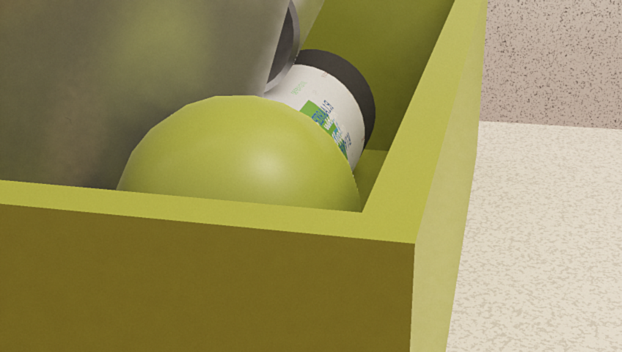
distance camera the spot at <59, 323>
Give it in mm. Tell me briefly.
206 millimetres from the camera.
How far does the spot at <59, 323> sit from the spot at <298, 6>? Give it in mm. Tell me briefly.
Somewhere around 245 millimetres.
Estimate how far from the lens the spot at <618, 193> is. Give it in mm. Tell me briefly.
Around 524 millimetres.
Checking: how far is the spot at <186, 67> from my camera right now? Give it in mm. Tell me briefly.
283 millimetres or so.
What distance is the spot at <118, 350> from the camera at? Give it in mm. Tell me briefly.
Approximately 205 millimetres.
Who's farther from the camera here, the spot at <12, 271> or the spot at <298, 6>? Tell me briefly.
The spot at <298, 6>, it's more distant.
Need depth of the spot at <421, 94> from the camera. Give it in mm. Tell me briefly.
I'd estimate 282 millimetres.
